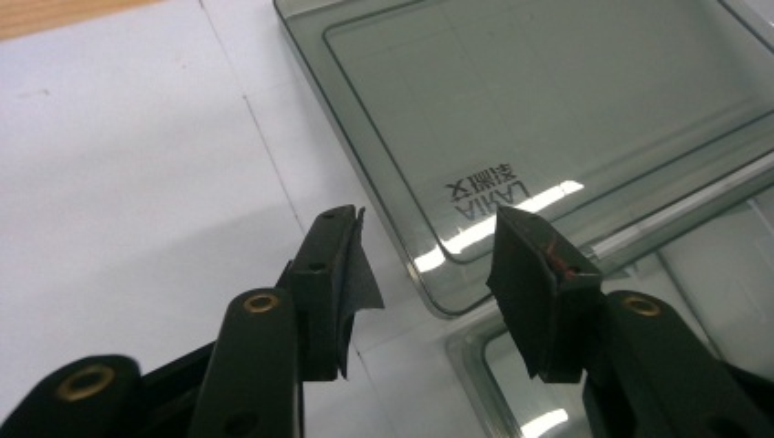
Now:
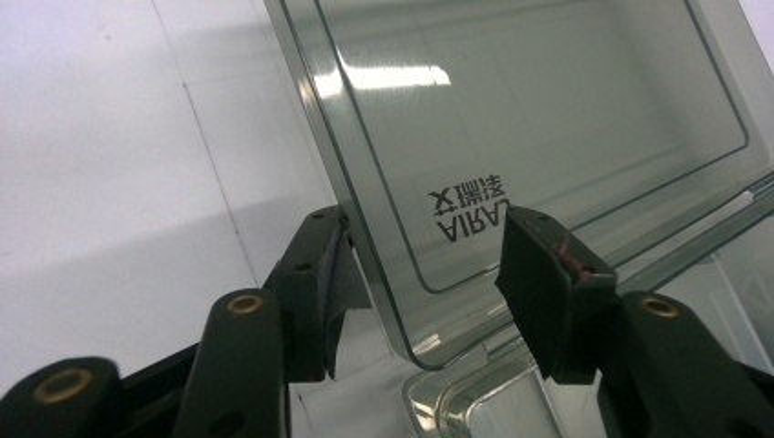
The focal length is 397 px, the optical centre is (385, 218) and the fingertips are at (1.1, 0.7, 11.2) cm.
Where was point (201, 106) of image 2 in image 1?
[259, 113]
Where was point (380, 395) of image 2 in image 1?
[430, 349]
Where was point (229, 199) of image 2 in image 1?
[287, 189]
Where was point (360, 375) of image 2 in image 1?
[411, 333]
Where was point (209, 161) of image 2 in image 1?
[268, 158]
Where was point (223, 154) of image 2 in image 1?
[280, 150]
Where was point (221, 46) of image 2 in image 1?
[271, 60]
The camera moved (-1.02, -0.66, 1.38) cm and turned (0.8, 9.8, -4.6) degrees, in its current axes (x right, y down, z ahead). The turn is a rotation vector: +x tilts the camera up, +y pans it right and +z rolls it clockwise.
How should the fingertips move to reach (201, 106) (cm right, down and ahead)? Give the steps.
Match in image 1: (259, 113)
Lens distortion: small, but the parallax is too slight for a reliable depth
Depth ~ 12.4 cm
Right of the camera = (x - centre x) * depth / focal length = (201 - 385) * 12.4 / 397 = -5.7 cm
Down from the camera = (y - centre y) * depth / focal length = (106 - 218) * 12.4 / 397 = -3.5 cm
From the fingertips = (right, down, depth) - fingertips = (-5.7, -3.5, 12.4) - (1.1, 0.7, 11.2) = (-6.8, -4.2, 1.2) cm
Is that point where the fingertips would close? no
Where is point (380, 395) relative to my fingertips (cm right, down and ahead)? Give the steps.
Match in image 1: (430, 349)
Lens distortion: small
Corrected for the turn = (430, 349) rotated by (-0.8, -9.8, 4.6) degrees = (351, 355)
Disparity in y = 355 - 395 = -40 px
Pixels from centre = 355 - 218 = 137 px
Depth = (focal length * move down - pixels from centre * move ahead) / disparity = (397 * (-0.66) - 137 * 1.38) / (-40) = (-262.02 - 189.06) / (-40) = -451.08 / (-40) = 11.3 cm
Right of the camera = (x - centre x) * depth / focal length = (380 - 385) * 11.3 / 397 = -0.1 cm
Down from the camera = (y - centre y) * depth / focal length = (395 - 218) * 11.3 / 397 = 5.0 cm
From the fingertips = (right, down, depth) - fingertips = (-0.1, 5.0, 11.3) - (1.1, 0.7, 11.2) = (-1.2, 4.3, 0.1) cm
Is that point where the fingertips would close? no
